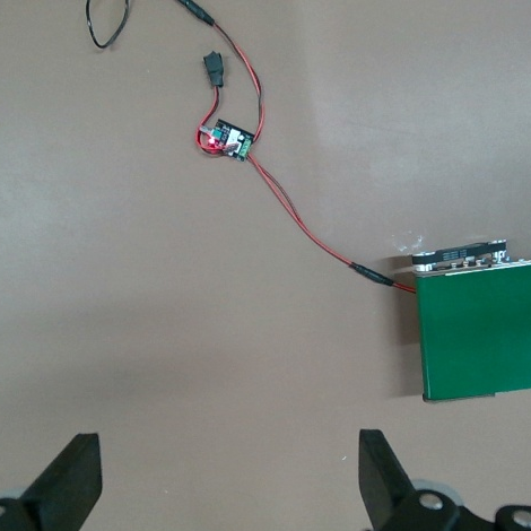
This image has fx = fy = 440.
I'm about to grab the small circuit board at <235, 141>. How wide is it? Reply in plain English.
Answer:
3.3 cm
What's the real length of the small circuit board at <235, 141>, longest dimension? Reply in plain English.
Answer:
I'd guess 5.0 cm.
